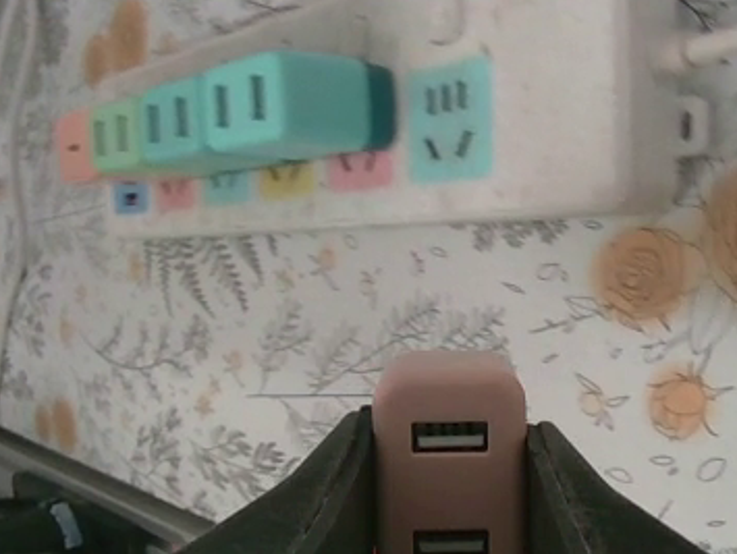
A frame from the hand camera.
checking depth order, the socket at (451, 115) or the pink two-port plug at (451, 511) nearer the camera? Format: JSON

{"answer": "pink two-port plug"}

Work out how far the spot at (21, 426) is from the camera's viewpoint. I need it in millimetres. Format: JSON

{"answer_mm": 642}

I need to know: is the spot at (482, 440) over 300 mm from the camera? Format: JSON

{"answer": false}

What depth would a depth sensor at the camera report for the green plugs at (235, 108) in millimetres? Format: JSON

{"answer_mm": 247}

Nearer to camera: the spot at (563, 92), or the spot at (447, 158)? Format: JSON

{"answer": "spot at (563, 92)"}

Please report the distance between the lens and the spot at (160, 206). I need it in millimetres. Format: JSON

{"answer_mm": 382}

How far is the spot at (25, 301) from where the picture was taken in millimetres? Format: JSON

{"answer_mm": 610}

